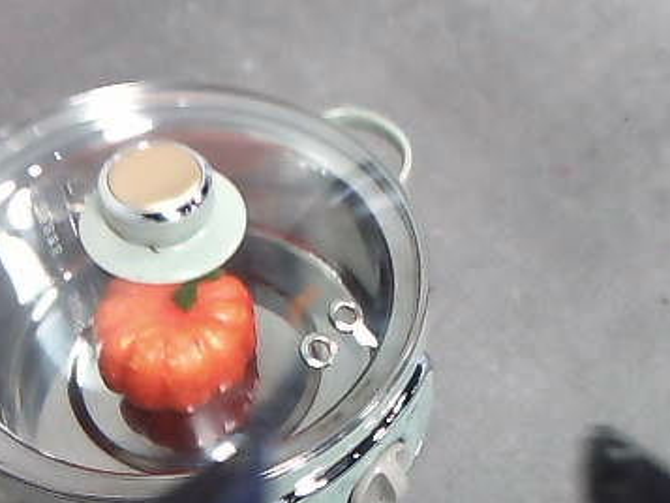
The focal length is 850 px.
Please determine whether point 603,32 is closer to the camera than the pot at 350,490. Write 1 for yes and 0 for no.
0

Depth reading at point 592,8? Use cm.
77.8

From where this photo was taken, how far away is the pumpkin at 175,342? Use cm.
43.4

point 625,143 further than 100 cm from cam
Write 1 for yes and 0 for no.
0

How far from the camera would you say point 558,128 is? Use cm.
67.9

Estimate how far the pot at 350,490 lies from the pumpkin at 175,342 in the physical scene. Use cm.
11.7

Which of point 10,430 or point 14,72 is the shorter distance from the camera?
point 10,430

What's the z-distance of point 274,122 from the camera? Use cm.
47.9

